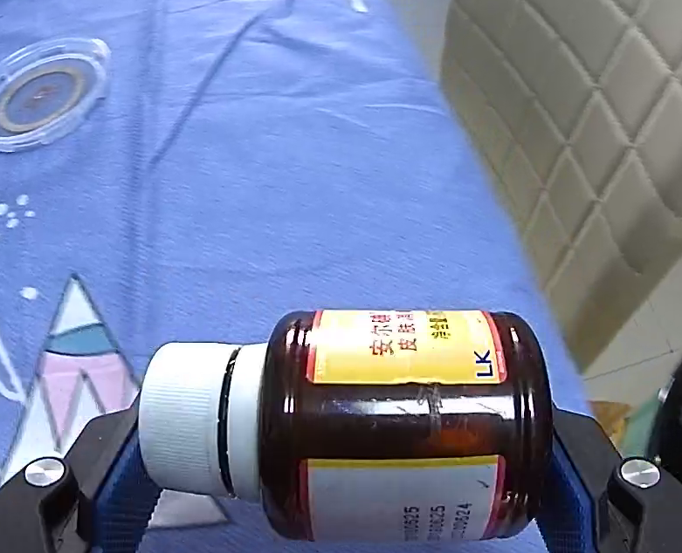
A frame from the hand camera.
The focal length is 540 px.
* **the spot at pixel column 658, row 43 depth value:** 28 cm
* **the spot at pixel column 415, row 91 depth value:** 27 cm
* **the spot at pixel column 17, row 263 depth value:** 20 cm
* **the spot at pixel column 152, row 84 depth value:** 26 cm
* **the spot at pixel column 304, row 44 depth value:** 28 cm
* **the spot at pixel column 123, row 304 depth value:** 20 cm
